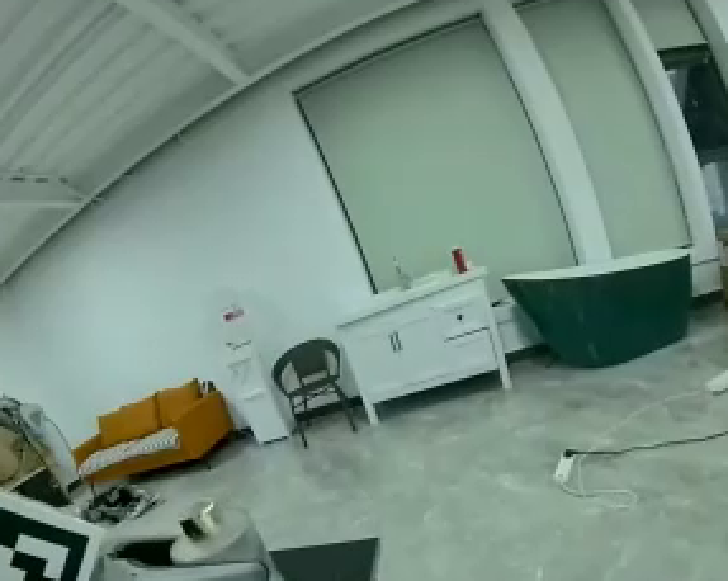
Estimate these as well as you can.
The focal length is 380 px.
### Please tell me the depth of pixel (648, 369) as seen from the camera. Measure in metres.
It's roughly 2.07 m from the lens.

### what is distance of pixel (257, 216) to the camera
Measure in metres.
Its depth is about 3.17 m.

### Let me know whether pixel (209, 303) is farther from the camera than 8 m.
no

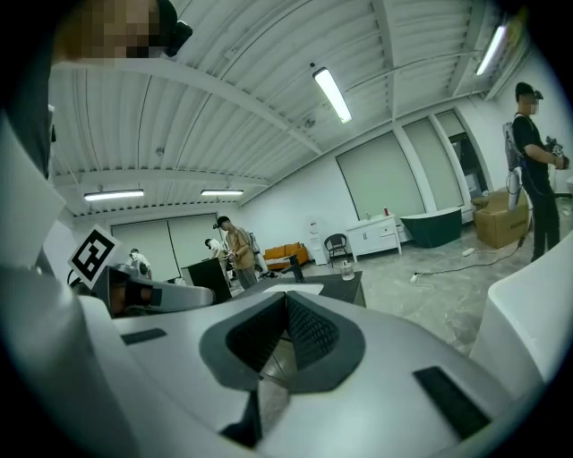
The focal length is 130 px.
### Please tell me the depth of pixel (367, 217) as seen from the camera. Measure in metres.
It's roughly 2.85 m from the lens.

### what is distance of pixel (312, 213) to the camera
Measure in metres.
Its depth is about 3.78 m.

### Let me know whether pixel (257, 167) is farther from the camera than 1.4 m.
yes

